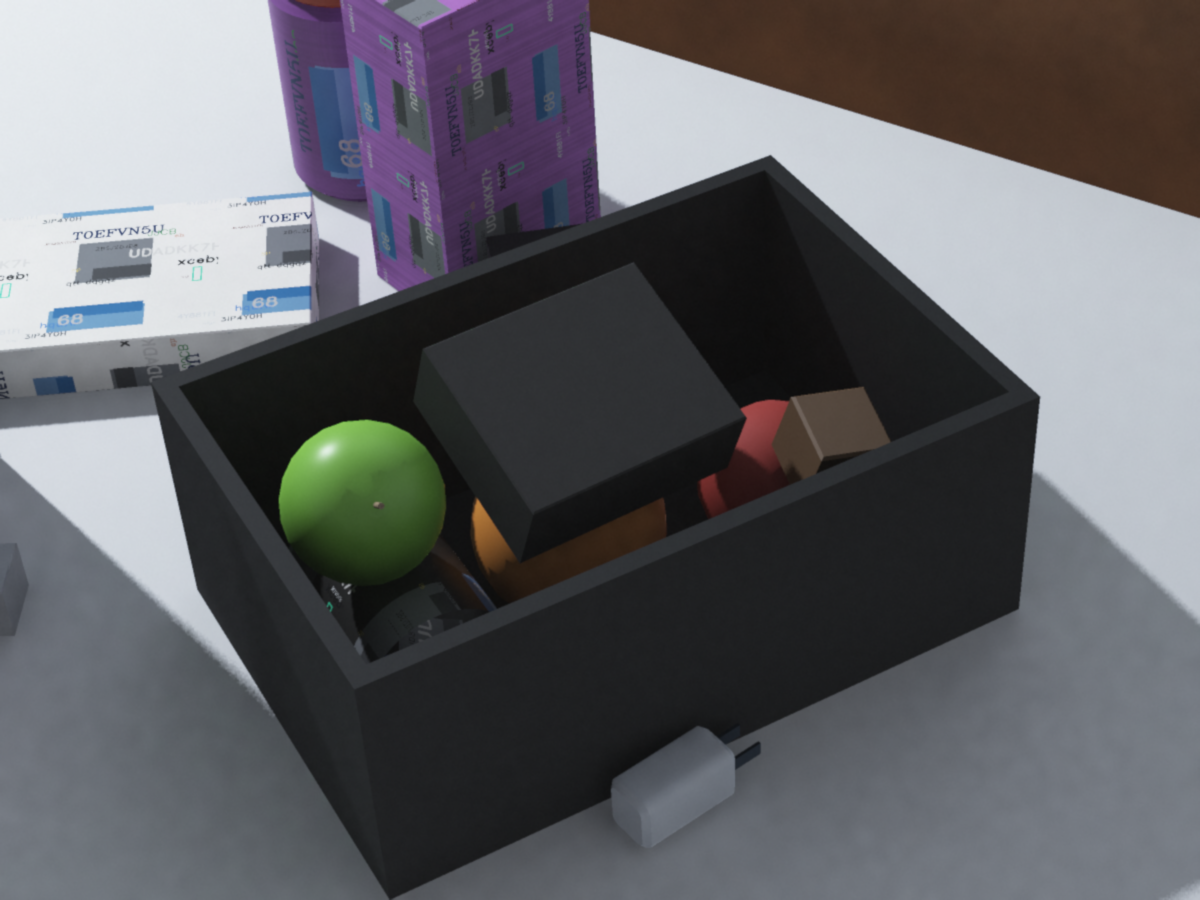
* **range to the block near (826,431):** 970 millimetres
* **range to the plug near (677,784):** 922 millimetres
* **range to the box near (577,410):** 941 millimetres
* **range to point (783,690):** 969 millimetres
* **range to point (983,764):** 957 millimetres
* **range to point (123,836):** 949 millimetres
